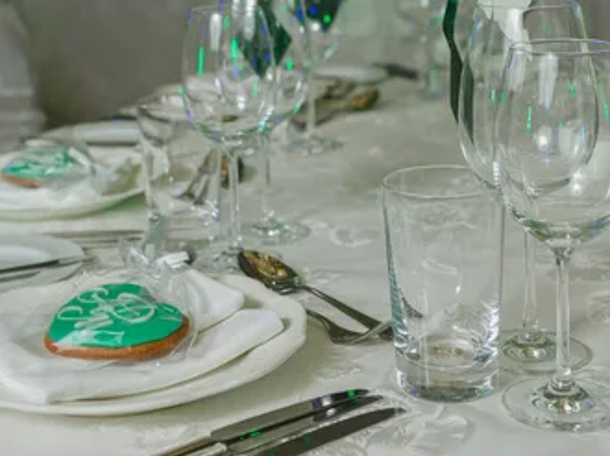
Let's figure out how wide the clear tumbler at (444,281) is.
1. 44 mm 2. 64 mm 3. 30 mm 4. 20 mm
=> 2. 64 mm
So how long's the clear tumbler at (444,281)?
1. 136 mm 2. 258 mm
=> 1. 136 mm
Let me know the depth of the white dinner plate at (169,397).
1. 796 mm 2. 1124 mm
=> 2. 1124 mm
